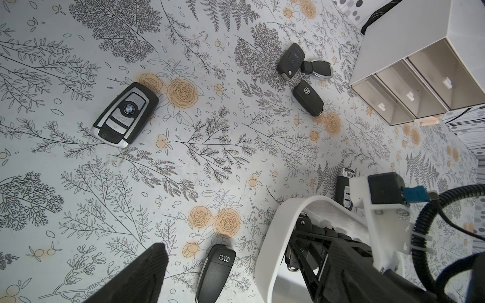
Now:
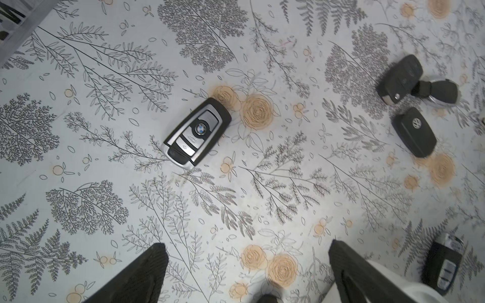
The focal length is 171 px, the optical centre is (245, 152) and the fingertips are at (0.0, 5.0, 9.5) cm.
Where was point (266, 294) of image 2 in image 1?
[215, 244]
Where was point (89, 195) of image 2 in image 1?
[11, 190]
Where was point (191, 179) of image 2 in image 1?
[128, 158]
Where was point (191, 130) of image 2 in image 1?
[119, 110]
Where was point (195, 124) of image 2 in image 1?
[123, 105]
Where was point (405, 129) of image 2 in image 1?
[300, 96]
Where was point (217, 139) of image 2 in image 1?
[147, 118]
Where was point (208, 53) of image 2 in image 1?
[128, 46]
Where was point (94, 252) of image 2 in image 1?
[27, 248]
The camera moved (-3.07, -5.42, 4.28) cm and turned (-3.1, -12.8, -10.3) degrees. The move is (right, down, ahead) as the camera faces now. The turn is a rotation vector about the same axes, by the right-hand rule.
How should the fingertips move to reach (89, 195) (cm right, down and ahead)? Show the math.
In image 1: (11, 190)
Lens distortion: small
Corrected for the turn = (11, 190) rotated by (3.1, 12.8, 10.3) degrees = (95, 143)
Parallax in y = 143 − 195 = -52 px
Pixels from centre = 143 − 152 = -9 px
Depth = (focal length × move down − pixels from centre × move ahead) / parallax = (171 × (-5.42) − (-9) × 4.28) / (-52) = (-926.82 − (-38.52)) / (-52) = -888.3 / (-52) = 17.1 cm
Right of the camera ≈ -15.7 cm
Down from the camera ≈ 4.0 cm
From the fingertips = (right, down, depth) − fingertips = (-15.7, 4.0, 17.1) − (0.0, 5.0, 9.5) = (-15.7, -1.0, 7.6) cm
Between the fingers? no
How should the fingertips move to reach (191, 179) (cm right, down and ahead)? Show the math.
In image 1: (128, 158)
Lens distortion: small
Corrected for the turn = (128, 158) rotated by (3.1, 12.8, 10.3) degrees = (178, 133)
Parallax in y = 133 − 179 = -46 px
Pixels from centre = 133 − 152 = -19 px
Depth = (focal length × move down − pixels from centre × move ahead) / parallax = (171 × (-5.42) − (-19) × 4.28) / (-46) = (-926.82 − (-81.32)) / (-46) = -845.5 / (-46) = 18.4 cm
Right of the camera ≈ -5.8 cm
Down from the camera ≈ 2.7 cm
From the fingertips = (right, down, depth) − fingertips = (-5.8, 2.7, 18.4) − (0.0, 5.0, 9.5) = (-5.8, -2.3, 8.9) cm
Between the fingers? no
